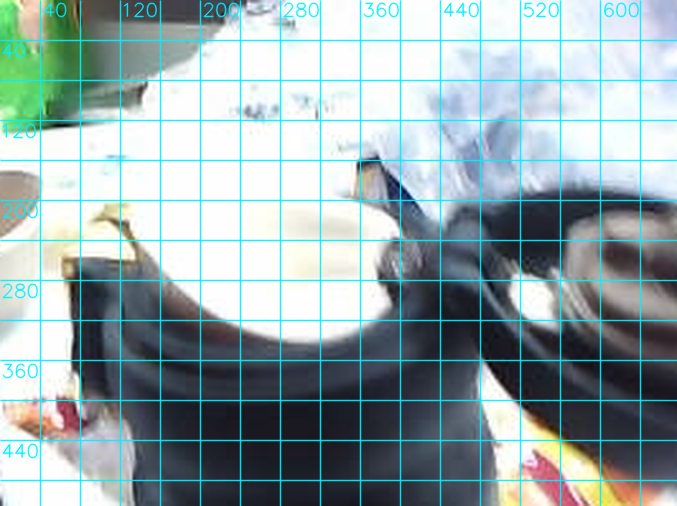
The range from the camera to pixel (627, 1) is 415 mm.
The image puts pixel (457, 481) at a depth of 184 mm.
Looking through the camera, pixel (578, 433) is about 160 mm away.
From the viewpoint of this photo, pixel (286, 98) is 548 mm away.
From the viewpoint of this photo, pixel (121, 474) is 397 mm away.
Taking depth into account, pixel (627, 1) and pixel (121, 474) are 242 mm apart.
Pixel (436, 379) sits 171 mm from the camera.
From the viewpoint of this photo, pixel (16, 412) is 419 mm away.
